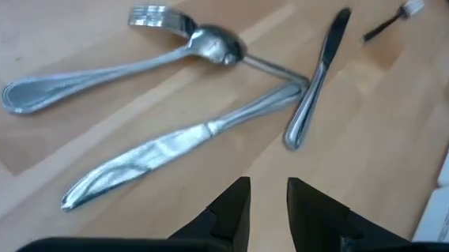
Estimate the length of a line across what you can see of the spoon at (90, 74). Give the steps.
Actual size ≈ 17.6 cm
Endpoints: (2, 96), (240, 39)
Size in the image = √((240 - 2)² + (96 - 39)²) = 245 px
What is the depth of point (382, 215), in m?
0.271
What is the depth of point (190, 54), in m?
0.209
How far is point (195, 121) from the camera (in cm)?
20.0
